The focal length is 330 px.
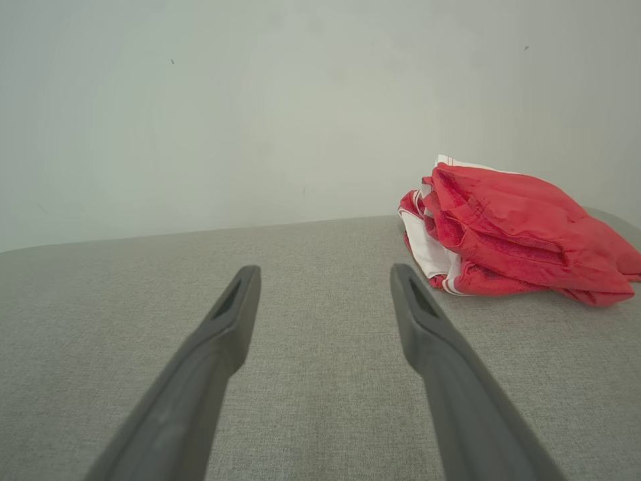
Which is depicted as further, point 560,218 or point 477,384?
point 560,218

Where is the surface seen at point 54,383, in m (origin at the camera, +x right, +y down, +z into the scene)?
(-0.191, 0.102, 0.236)

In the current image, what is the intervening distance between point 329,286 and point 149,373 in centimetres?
15.6

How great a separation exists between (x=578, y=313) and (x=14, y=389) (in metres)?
0.415

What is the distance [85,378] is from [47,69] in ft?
1.872

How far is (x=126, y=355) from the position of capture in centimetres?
25.2

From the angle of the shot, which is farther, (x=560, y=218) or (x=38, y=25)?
(x=38, y=25)

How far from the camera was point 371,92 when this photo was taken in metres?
0.503

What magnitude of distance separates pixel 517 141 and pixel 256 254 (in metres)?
0.444

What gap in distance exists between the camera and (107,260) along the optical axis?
38.8 centimetres

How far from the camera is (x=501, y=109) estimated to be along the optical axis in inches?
19.23

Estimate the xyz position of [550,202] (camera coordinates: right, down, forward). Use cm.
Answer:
(19.7, -3.2, 26.8)

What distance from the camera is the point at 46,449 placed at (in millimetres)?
197

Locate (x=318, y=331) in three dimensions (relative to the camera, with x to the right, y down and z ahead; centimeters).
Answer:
(-0.1, 7.1, 25.5)

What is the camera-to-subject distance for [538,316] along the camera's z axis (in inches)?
9.33

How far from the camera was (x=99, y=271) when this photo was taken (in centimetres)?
36.5

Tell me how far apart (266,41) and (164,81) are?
179 millimetres

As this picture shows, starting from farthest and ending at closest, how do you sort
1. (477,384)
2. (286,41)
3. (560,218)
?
(286,41)
(560,218)
(477,384)

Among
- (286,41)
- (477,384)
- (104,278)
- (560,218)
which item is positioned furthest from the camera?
(286,41)

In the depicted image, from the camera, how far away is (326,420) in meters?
0.195

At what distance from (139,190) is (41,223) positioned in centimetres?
25.4

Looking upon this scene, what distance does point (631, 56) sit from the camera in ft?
1.420

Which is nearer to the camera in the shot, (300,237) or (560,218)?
(560,218)
